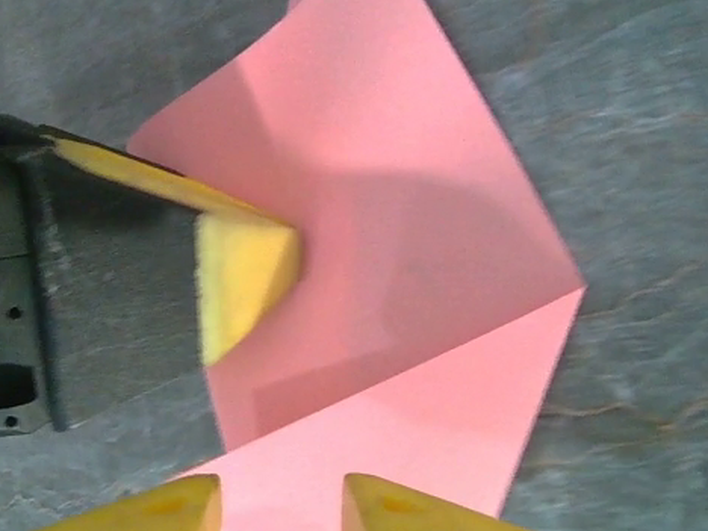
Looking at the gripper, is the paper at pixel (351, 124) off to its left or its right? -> right
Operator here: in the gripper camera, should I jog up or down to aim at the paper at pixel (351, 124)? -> up
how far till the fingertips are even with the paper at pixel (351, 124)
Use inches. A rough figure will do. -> 3 inches
